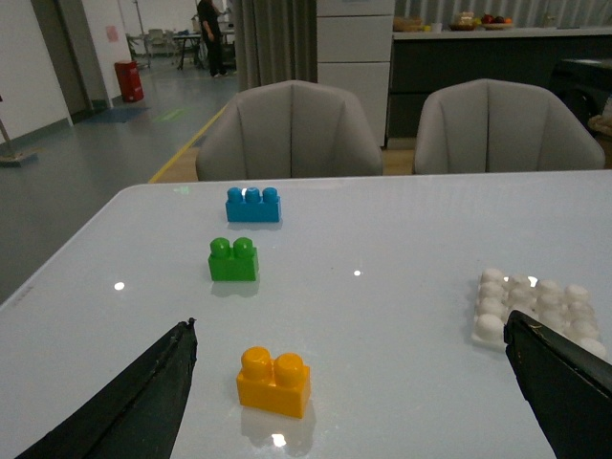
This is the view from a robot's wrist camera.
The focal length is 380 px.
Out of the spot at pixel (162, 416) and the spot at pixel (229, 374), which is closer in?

the spot at pixel (162, 416)

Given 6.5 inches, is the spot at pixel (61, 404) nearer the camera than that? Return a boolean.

false

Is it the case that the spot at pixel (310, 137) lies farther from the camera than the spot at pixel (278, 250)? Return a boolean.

true

